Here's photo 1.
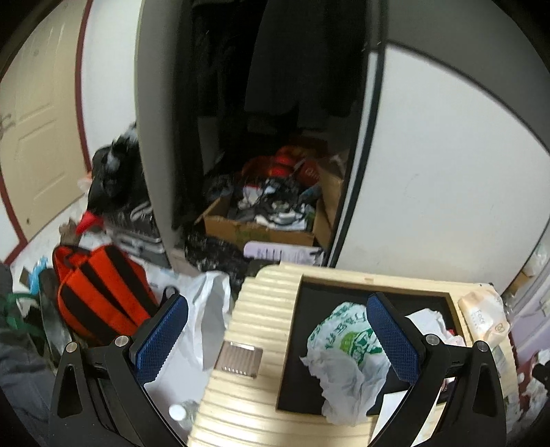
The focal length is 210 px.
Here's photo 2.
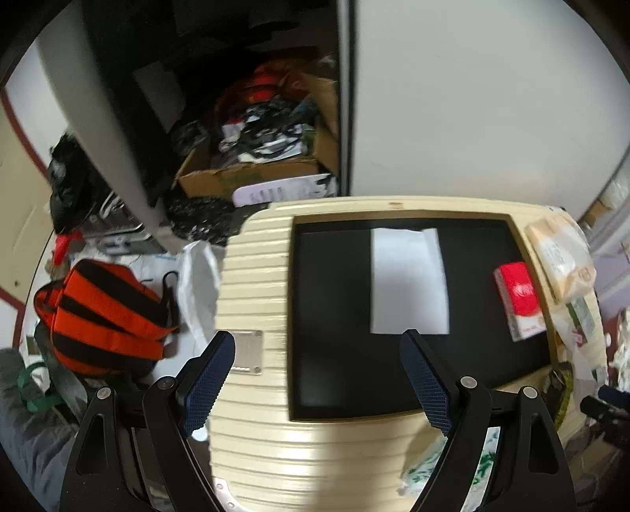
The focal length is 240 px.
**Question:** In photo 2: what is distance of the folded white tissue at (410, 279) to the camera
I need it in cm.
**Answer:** 26.1cm.

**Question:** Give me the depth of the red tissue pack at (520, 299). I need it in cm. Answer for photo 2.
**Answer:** 21.2cm.

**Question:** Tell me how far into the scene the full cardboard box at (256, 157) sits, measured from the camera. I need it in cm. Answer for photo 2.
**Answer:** 46.5cm.

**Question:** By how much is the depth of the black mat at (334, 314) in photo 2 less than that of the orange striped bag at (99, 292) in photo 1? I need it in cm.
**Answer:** 6.3cm.

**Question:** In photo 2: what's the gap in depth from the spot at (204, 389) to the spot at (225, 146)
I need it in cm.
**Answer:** 51.9cm.

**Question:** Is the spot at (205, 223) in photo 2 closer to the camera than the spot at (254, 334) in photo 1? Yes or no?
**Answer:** No.

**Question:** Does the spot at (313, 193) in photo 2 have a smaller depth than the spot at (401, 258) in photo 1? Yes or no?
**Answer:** No.

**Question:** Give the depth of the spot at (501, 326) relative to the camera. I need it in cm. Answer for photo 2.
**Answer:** 22.2cm.

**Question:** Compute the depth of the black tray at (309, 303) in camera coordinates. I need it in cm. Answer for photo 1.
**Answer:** 33.4cm.

